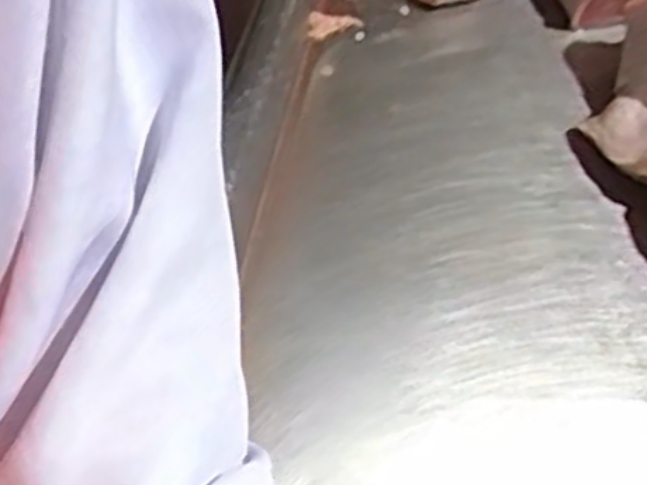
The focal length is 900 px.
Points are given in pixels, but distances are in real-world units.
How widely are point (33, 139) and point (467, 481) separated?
444mm

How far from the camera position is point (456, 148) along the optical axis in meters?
0.743

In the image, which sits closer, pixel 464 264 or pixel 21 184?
pixel 21 184

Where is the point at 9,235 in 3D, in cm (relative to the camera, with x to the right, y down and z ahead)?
(-8.1, -0.2, 22.1)

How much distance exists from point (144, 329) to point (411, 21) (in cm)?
60.8

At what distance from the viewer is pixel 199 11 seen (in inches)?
10.23

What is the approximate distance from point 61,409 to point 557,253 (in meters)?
0.519

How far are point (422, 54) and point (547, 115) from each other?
4.42 inches

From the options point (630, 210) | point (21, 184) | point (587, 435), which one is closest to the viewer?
point (21, 184)

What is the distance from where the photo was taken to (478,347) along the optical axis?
65.0 centimetres

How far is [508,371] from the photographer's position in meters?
0.647

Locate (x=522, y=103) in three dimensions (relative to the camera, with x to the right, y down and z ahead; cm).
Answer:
(15.5, -11.2, 77.4)

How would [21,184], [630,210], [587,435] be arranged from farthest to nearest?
[630,210], [587,435], [21,184]

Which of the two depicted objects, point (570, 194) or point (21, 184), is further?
point (570, 194)

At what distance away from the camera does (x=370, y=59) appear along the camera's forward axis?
77.0cm

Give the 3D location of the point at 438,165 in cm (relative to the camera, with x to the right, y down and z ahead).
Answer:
(8.5, -6.0, 73.3)

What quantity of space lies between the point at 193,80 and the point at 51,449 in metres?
0.113

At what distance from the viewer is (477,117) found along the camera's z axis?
760 millimetres

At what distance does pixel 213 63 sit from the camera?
0.260 meters

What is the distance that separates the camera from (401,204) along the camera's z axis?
712mm

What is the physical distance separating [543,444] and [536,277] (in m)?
0.126

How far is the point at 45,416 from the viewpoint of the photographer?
24.1cm
